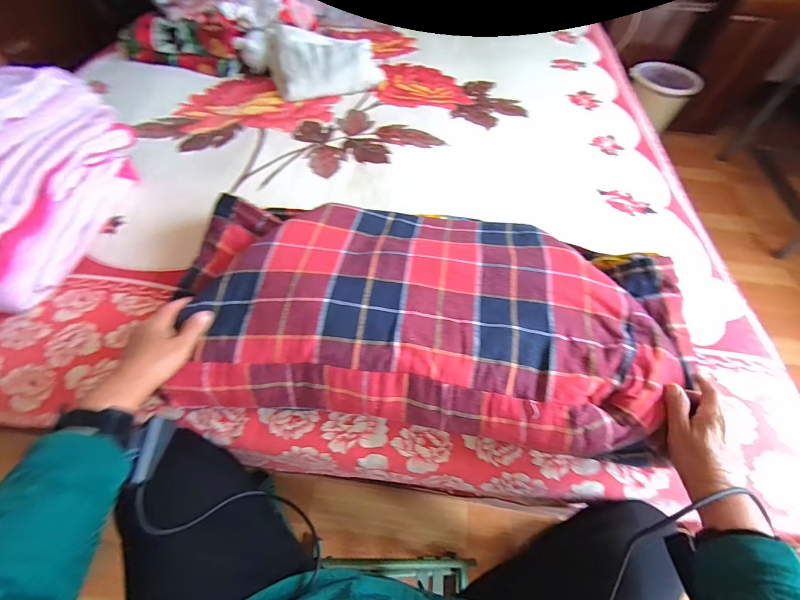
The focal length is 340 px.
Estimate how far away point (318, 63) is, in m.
0.984
